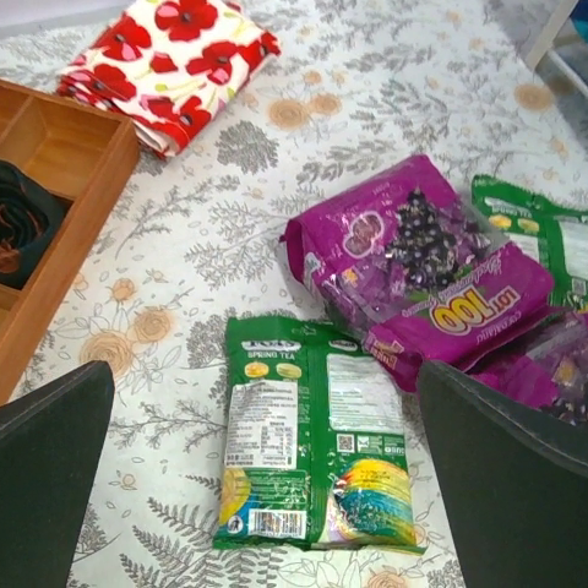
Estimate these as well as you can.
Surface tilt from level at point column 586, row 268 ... 7 deg
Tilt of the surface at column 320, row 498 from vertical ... 85 deg
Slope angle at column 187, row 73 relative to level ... 14 deg
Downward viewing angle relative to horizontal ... 63 deg
